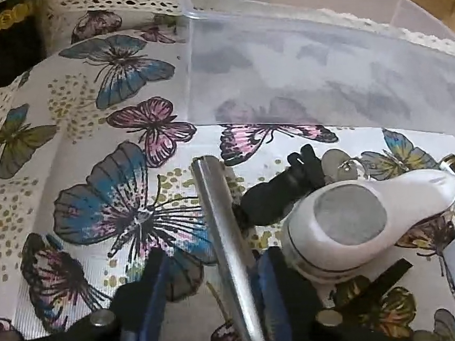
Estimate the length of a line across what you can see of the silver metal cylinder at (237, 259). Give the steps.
Real span: about 1.5 cm
Edge pixels: (218, 265), (253, 255)
Apparent span = sqrt((253 - 218)^2 + (265 - 255)^2) = 36 px
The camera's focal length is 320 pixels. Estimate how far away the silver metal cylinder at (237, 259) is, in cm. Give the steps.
Depth = focal length * real span / apparent span = 320 * 1.5 / 36 = 13.3 cm
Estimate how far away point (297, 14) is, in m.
0.325
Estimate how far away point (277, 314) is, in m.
0.087
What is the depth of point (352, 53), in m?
0.166
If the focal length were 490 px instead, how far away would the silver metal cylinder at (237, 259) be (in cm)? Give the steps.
Depth = focal length * real span / apparent span = 490 * 1.5 / 36 = 20.4 cm
